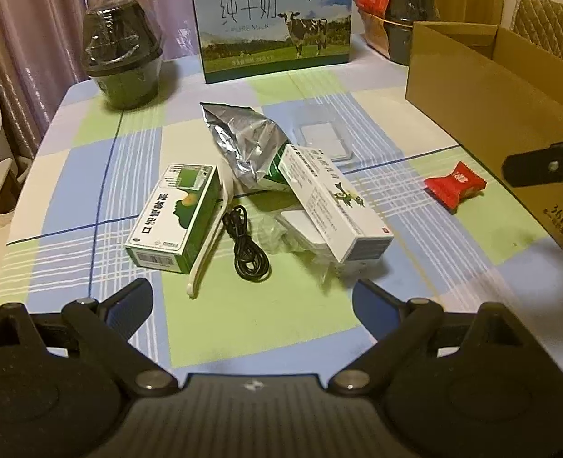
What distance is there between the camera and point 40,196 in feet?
1.155

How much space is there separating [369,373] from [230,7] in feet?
1.753

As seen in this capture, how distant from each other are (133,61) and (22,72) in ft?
3.931

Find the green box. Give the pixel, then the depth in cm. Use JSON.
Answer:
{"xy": [174, 225], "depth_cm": 28.3}

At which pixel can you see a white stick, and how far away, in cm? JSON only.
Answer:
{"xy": [210, 239], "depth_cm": 29.5}

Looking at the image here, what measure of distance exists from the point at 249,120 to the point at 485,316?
12.97 inches

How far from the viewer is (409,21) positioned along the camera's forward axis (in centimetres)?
49.5

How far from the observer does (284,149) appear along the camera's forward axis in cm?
33.0

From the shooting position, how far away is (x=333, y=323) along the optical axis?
0.252 meters

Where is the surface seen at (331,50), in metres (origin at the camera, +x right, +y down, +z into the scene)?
(0.095, -0.318, 0.547)

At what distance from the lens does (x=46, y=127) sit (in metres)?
1.260

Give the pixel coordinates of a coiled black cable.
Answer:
(247,248)

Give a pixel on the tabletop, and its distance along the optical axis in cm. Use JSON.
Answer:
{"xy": [88, 202], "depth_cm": 34.6}

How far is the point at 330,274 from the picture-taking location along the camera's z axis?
283mm

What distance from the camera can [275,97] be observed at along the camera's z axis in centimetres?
48.7

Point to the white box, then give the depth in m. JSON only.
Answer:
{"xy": [333, 202], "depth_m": 0.247}

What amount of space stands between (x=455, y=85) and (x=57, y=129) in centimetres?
60.8

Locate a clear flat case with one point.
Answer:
(324, 139)

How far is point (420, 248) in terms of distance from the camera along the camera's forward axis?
297 millimetres

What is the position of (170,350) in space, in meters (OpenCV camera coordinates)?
(-0.082, 0.094, 0.237)

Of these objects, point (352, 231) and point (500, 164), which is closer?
point (352, 231)

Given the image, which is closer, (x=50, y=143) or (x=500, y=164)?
(x=500, y=164)

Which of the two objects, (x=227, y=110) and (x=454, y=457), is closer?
(x=454, y=457)
